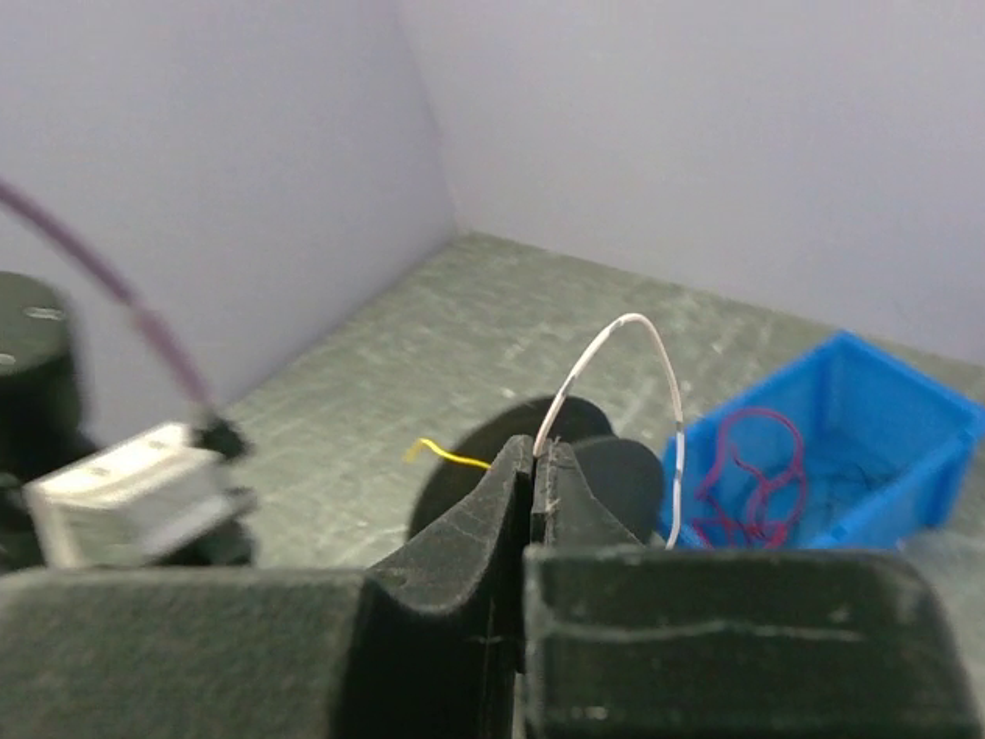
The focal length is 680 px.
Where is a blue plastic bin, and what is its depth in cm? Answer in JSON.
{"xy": [893, 429], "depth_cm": 60.3}
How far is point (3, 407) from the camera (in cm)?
24.6
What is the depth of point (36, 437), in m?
0.262
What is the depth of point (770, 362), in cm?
76.5
